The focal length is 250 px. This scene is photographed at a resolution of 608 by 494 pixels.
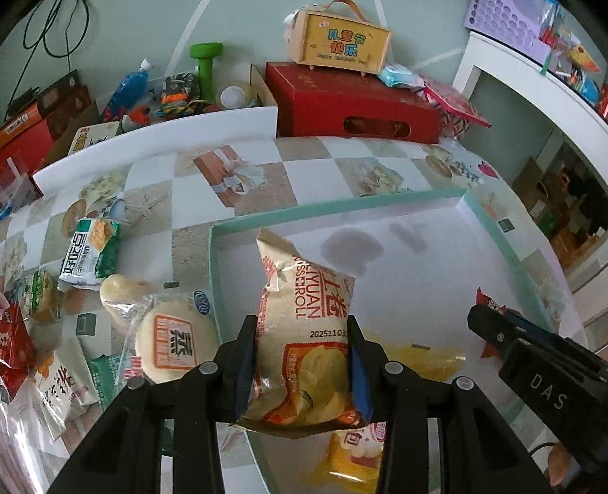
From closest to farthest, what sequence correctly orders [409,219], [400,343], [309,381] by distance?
[309,381]
[400,343]
[409,219]

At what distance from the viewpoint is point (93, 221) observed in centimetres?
16.0

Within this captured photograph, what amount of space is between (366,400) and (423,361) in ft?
0.204

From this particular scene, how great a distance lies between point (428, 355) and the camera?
0.377 feet

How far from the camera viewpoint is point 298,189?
0.245m

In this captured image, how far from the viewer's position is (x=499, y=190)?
0.319m

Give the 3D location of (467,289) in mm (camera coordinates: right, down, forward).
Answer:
(160, 39, 199)

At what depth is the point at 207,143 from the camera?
0.290 metres

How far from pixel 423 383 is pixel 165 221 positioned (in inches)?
9.02

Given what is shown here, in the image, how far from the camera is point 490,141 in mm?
834

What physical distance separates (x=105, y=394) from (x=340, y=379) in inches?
5.68

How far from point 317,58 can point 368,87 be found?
0.126 metres

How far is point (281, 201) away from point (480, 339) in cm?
23.0

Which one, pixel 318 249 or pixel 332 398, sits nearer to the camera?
pixel 332 398

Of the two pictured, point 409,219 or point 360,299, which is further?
point 409,219

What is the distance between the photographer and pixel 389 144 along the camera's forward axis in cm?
32.7

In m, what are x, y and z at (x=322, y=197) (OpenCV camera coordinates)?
(0.019, -0.050, 0.245)

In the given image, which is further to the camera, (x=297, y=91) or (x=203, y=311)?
(x=297, y=91)

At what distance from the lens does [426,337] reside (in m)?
0.169

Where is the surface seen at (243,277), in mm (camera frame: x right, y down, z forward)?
(-46, 23, 184)

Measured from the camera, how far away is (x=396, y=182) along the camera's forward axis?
27.7 cm

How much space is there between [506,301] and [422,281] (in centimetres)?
11.8

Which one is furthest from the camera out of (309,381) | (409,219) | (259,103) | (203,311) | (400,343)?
(259,103)
